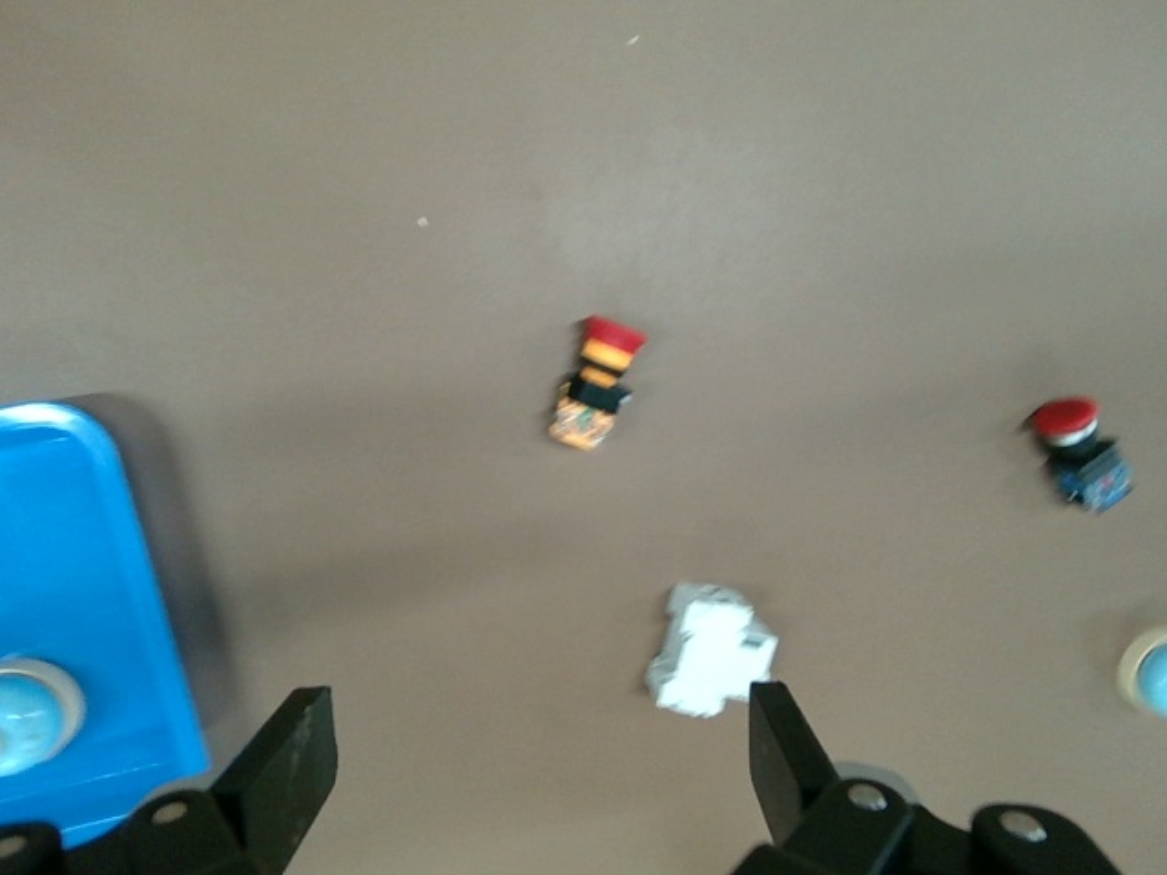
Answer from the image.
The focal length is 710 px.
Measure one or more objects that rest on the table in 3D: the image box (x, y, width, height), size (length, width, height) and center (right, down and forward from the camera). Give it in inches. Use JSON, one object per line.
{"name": "small toy figure", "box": [1030, 397, 102, 115], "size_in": [3.3, 1.7, 1.2], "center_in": [13.7, 0.4, 19.5]}

